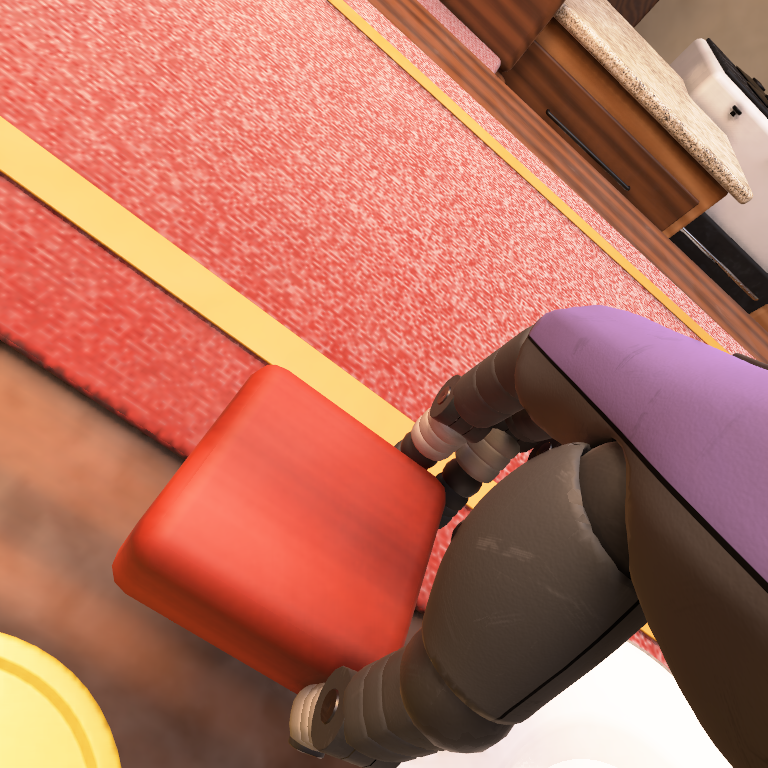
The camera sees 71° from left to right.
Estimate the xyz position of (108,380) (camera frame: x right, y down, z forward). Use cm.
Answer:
(-11.6, -0.1, 22.7)

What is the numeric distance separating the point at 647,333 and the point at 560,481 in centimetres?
3.6

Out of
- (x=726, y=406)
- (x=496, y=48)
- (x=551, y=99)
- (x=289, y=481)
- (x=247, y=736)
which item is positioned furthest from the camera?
(x=551, y=99)

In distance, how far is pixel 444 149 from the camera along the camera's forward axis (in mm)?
531

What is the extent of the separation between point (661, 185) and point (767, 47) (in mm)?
2110

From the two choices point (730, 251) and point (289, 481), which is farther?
point (730, 251)

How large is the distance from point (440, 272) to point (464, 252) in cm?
5.0

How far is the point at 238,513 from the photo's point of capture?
13.1cm

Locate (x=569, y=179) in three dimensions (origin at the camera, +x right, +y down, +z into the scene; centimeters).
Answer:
(25.1, -27.7, 72.9)

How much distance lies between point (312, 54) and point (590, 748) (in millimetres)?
533

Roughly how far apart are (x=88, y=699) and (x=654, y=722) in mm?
235

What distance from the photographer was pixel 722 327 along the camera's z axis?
777 millimetres

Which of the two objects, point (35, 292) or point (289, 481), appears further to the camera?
point (35, 292)

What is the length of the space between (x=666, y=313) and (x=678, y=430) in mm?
661

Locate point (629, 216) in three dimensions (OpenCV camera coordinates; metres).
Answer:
(0.364, -0.248, 0.797)

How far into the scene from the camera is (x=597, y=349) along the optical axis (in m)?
0.10

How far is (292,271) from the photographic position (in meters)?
0.32

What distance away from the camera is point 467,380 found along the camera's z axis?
15.3 cm

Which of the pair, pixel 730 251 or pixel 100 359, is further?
pixel 730 251

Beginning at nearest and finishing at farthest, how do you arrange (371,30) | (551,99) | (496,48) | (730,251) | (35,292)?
(35,292)
(371,30)
(496,48)
(551,99)
(730,251)

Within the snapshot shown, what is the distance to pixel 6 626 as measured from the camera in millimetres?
177

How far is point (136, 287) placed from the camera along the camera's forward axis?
10.14 inches

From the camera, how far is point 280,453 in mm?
146
